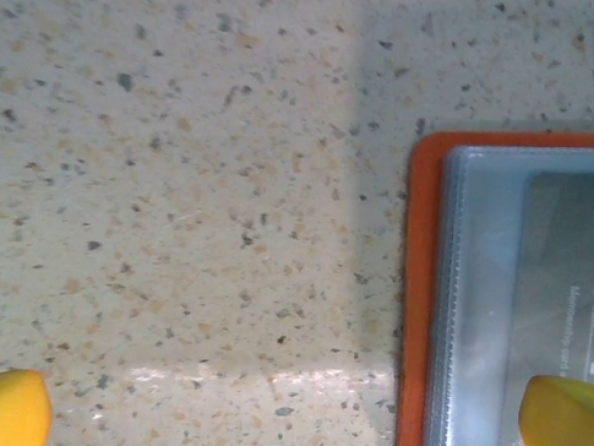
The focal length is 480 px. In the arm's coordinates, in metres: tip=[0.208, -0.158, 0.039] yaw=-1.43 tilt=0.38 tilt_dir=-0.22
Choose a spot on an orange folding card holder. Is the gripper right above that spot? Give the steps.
Orange folding card holder: pixel (425, 185)
Spot straight below the gripper: (266, 342)
Gap right in the picture ≈ 0.040 m
Gap up in the picture ≈ 0.041 m
Picture right, in the arm's axes = (cos(yaw), sin(yaw)) = (cos(-1.43), sin(-1.43)) = (0.140, -0.990)
Picture up, in the arm's axes = (-sin(yaw), cos(yaw)) = (0.990, 0.140)
Move = gap right · picture right + gap up · picture up = 0.040 · (0.140, -0.990) + 0.041 · (0.990, 0.140) = (0.046, -0.034) m
Target = tip + move = (0.208, -0.158) + (0.046, -0.034) = (0.254, -0.192) m
Length of the move = √(0.046² + (-0.034)²) = 0.057 m
Lined up (within 0.02 m)? 0.057 ≥ 0.02, so no
